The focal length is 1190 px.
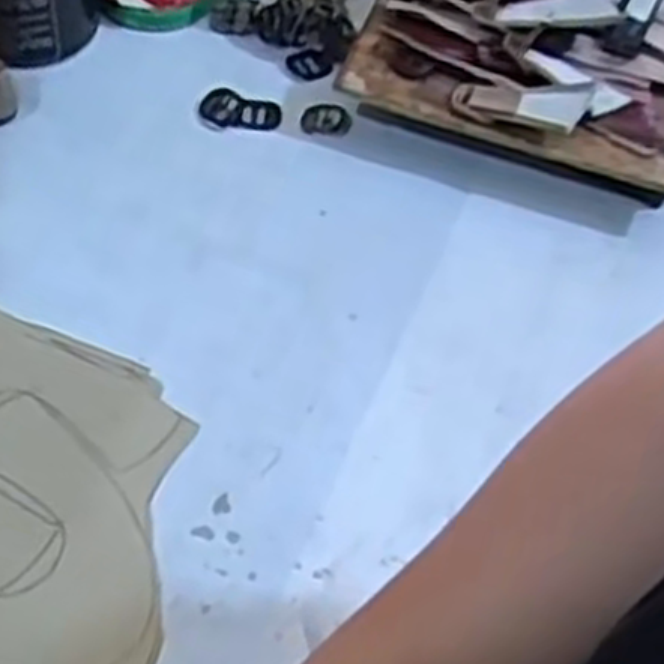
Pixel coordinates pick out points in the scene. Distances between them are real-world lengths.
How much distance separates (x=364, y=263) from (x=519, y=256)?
0.112m

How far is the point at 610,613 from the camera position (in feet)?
1.577

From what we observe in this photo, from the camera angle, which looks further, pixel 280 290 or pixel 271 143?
pixel 271 143

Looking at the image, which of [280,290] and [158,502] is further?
[280,290]

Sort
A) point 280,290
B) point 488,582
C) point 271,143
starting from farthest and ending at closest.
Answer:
point 271,143
point 280,290
point 488,582

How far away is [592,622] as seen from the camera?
19.04 inches

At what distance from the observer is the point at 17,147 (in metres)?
0.858

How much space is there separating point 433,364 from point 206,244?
7.05 inches

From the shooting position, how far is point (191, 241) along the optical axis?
2.724 ft

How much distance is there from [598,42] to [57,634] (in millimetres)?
565

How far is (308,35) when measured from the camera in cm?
94.8

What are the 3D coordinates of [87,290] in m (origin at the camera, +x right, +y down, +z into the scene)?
(-0.162, -0.027, 0.786)

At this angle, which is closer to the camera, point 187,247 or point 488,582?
point 488,582

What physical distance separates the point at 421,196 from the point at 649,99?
0.177 meters

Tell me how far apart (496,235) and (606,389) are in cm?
35.8

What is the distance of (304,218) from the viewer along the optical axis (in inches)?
33.48

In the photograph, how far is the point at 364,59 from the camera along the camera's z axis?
884 mm

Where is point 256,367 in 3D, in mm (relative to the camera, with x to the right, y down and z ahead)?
(-49, 23, 762)

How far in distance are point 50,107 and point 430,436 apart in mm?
382

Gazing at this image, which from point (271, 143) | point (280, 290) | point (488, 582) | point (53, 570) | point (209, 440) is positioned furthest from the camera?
point (271, 143)

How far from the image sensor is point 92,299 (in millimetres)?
780

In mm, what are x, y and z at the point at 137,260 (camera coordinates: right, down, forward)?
(-133, -49, 814)

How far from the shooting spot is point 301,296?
31.78 inches
